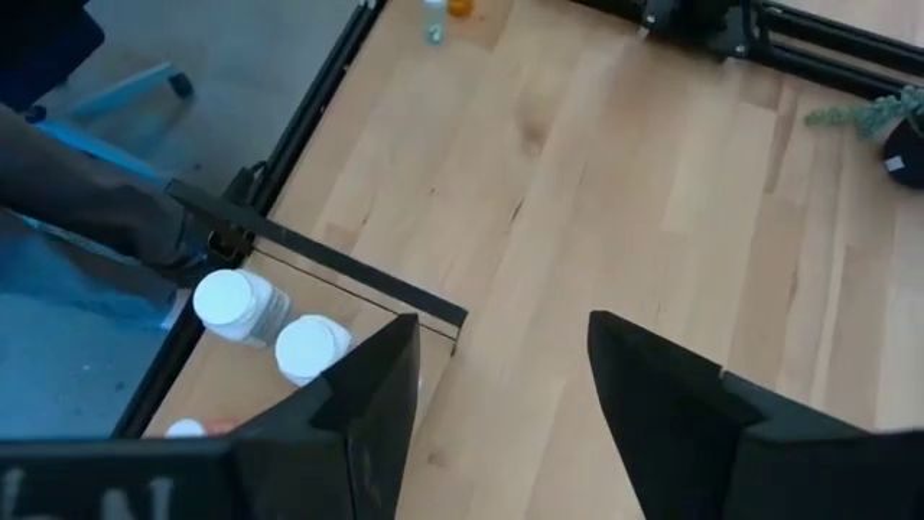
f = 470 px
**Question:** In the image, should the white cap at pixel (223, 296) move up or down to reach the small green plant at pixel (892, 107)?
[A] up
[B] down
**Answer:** A

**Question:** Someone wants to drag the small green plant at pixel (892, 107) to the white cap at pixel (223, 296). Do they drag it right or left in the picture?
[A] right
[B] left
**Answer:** B

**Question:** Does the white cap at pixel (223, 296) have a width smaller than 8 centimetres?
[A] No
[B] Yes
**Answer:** B

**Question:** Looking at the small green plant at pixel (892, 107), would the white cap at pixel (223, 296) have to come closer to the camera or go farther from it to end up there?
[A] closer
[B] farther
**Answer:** B

